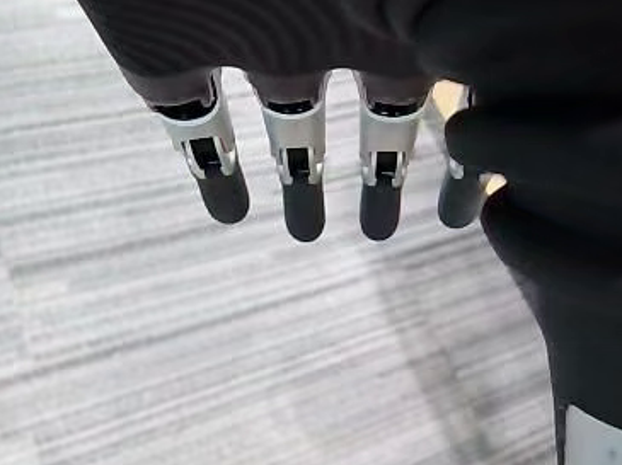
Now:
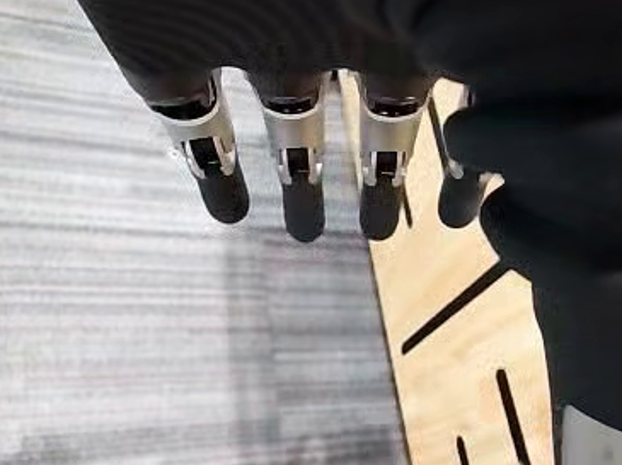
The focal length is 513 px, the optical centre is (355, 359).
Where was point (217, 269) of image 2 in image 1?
[377, 309]
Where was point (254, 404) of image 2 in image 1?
[458, 426]
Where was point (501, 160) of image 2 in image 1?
on the gripper
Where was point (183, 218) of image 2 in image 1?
[329, 269]
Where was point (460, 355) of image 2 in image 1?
out of view
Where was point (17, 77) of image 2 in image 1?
[131, 179]
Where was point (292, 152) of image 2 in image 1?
on the gripper
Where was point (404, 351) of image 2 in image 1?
hidden
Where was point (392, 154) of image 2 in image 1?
on the gripper
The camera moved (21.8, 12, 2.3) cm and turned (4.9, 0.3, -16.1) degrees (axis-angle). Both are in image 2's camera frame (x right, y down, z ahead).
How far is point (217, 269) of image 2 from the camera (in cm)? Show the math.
Match in image 1: (377, 309)
Lens distortion: small
Corrected for the turn = (377, 309) rotated by (-4.9, -0.3, 16.1) degrees = (381, 360)
Disparity in x = 381 − 217 = 164 px
Pixels from centre = 381 − 355 = 26 px
Depth = (focal length × move right − pixels from centre × move ahead) / disparity = (513 × 21.8 − 26 × 2.3) / 164 = (11183.4 − 59.8) / 164 = 11123.6 / 164 = 67.8 cm
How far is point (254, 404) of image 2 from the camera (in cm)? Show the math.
Match in image 1: (458, 426)
Lens distortion: small
Corrected for the turn = (458, 426) rotated by (-4.9, -0.3, 16.1) degrees = (428, 497)
Disparity in x = 428 − 254 = 174 px
Pixels from centre = 428 − 355 = 73 px
Depth = (focal length × move right − pixels from centre × move ahead) / disparity = (513 × 21.8 − 73 × 2.3) / 174 = (11183.4 − 167.9) / 174 = 11015.5 / 174 = 63.3 cm
